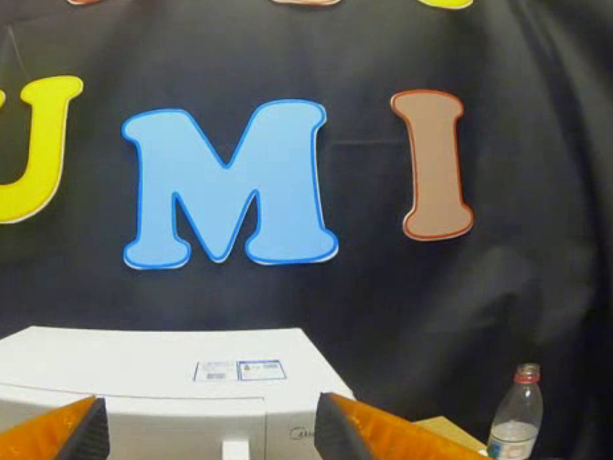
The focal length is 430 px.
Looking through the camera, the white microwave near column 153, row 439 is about 26.6 cm away.
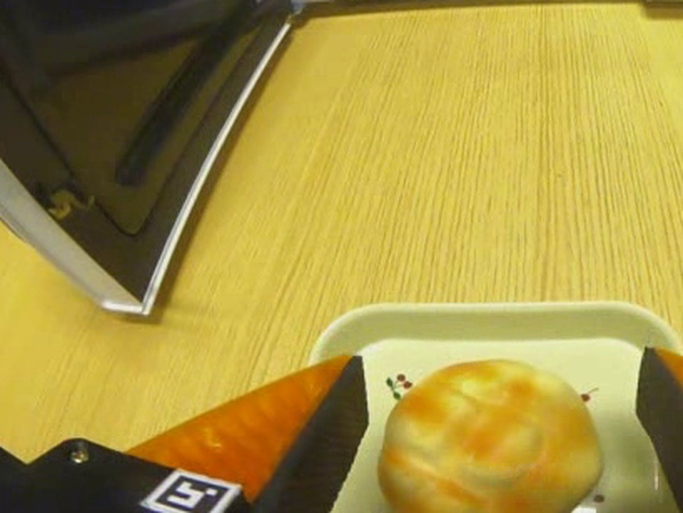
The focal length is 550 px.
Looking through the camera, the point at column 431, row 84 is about 32.4 cm away.
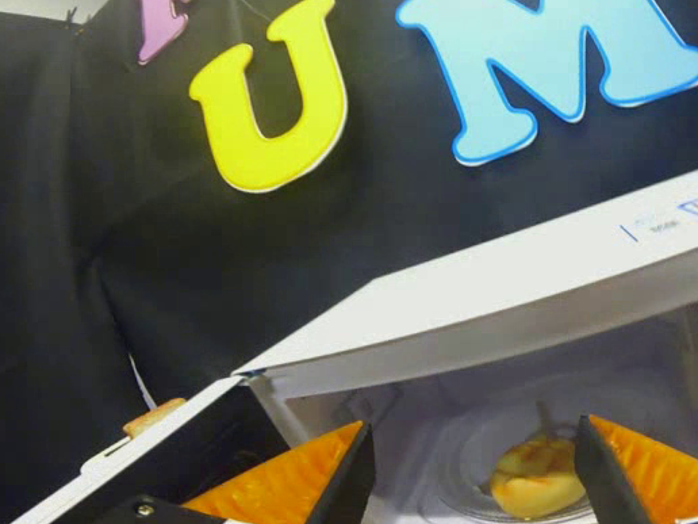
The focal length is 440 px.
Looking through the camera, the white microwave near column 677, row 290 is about 12.6 cm away.
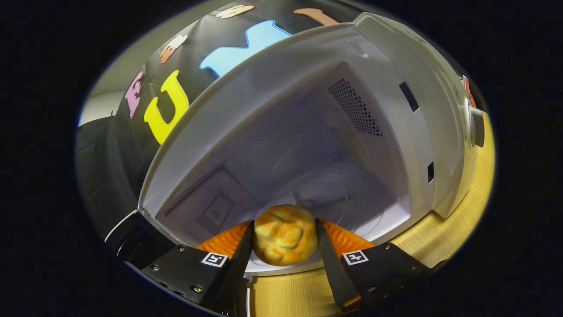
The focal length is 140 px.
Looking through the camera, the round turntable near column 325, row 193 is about 20.5 cm away.
